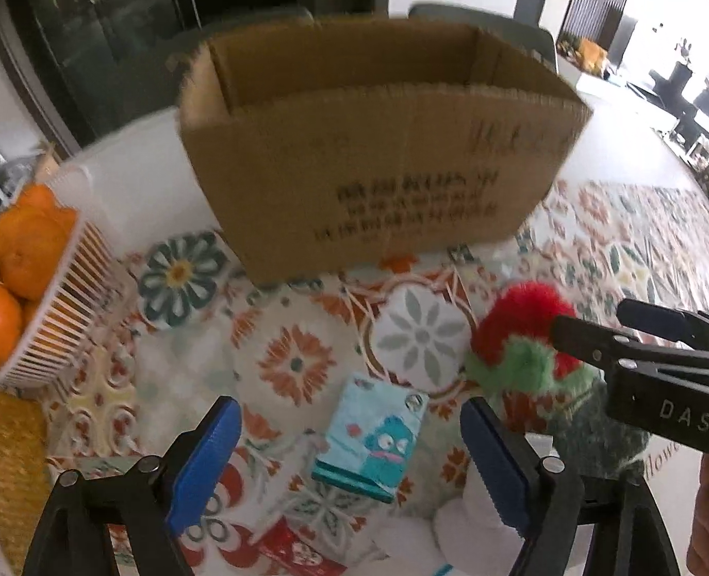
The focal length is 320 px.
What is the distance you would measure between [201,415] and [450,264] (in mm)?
227

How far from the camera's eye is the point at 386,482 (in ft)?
0.512

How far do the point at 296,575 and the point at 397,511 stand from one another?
0.081 meters

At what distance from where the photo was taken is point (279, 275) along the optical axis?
227mm

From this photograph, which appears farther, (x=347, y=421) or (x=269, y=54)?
(x=269, y=54)

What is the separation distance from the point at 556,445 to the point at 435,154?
0.626 ft

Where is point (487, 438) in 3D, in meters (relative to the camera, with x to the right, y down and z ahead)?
(0.043, 0.047, 0.086)

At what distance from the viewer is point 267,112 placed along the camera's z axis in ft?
0.365

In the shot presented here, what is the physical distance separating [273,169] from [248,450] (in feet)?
0.577

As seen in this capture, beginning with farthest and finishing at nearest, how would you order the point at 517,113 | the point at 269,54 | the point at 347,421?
1. the point at 269,54
2. the point at 347,421
3. the point at 517,113

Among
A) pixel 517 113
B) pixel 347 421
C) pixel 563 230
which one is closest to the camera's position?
pixel 517 113

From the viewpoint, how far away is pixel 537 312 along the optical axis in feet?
0.559

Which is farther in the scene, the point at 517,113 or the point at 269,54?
the point at 269,54

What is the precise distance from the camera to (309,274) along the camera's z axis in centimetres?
23.9

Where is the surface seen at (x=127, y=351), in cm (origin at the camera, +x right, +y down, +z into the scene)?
(-19.3, 5.0, 21.5)

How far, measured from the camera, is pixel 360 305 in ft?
0.772

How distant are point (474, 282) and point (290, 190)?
0.164m

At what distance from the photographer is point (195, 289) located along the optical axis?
242 mm

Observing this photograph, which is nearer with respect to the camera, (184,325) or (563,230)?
(184,325)

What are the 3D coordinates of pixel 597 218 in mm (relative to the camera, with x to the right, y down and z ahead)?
(288, -89, 290)

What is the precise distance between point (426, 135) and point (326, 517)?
0.232 metres

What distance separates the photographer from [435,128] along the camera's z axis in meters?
0.138

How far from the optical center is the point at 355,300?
237 millimetres
